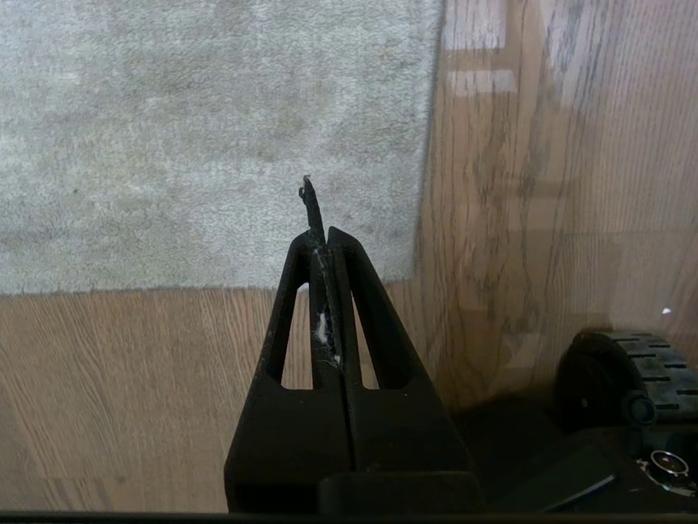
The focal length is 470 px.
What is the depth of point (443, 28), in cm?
40.3
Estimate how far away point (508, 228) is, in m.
0.48
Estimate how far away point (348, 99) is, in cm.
41.4
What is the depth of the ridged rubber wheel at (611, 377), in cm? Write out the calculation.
Physical size ≈ 13.3 cm
Endpoints: (555, 382), (692, 372)
Size in the image = sqrt((692 - 555)^2 + (382 - 372)^2) = 137 px
Depth = focal length * physical size / size in the image = 470 * 13.3 / 137 = 45.6 cm
